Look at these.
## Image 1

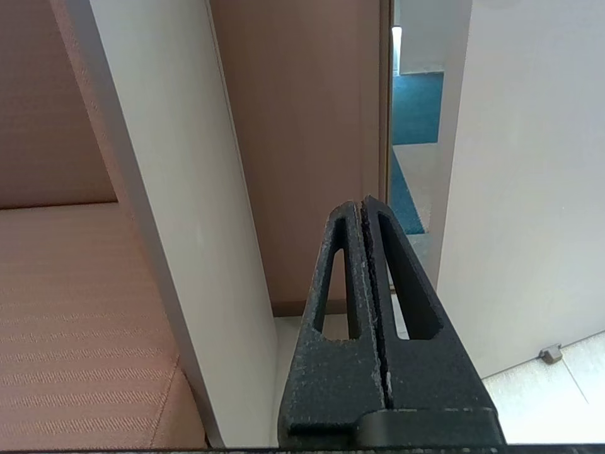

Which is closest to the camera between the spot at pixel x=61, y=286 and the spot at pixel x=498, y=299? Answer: spot at pixel x=61, y=286
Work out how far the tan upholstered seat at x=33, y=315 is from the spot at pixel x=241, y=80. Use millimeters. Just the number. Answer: 487
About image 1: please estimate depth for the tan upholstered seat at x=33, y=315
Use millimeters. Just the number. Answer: 555
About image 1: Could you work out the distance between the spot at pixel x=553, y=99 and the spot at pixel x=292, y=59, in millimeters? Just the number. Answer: 440
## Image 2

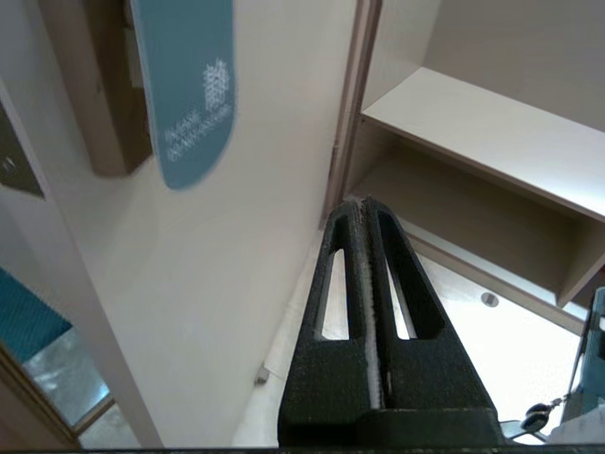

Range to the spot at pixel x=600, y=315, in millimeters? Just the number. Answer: 593
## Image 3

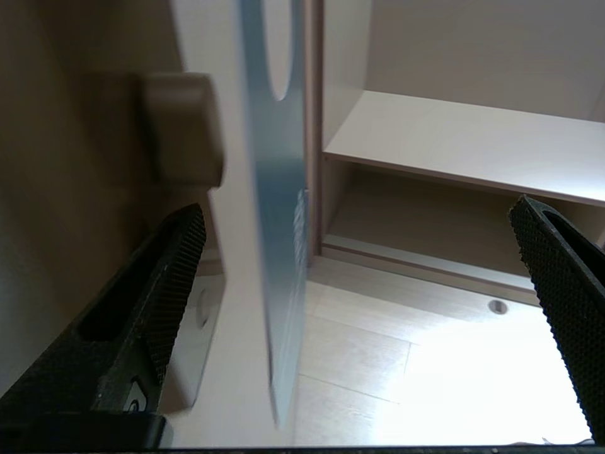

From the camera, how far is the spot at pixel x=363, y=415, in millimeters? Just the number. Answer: 989
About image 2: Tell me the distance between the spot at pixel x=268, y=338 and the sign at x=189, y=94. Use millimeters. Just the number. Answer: 881
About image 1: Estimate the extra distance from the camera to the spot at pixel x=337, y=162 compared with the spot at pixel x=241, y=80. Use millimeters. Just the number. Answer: 150
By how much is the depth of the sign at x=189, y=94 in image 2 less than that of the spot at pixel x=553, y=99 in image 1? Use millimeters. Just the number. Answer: 296
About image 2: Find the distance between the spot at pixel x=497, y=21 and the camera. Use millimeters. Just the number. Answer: 1205
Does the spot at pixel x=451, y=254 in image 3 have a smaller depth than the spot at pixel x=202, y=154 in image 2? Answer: No
